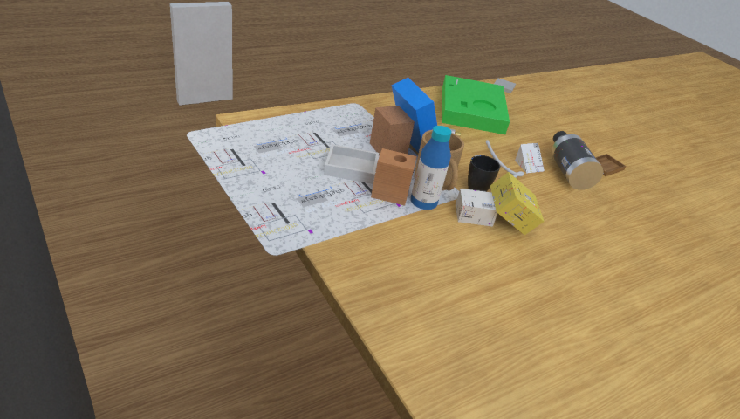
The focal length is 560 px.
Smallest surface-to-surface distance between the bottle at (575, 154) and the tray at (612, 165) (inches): 1
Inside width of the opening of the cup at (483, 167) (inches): 2
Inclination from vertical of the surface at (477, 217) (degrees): 0
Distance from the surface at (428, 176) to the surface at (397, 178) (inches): 2
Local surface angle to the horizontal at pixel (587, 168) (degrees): 90
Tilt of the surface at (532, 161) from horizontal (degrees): 42
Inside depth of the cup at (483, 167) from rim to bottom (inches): 2
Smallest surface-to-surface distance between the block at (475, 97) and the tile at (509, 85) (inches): 2
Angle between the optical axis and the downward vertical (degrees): 52
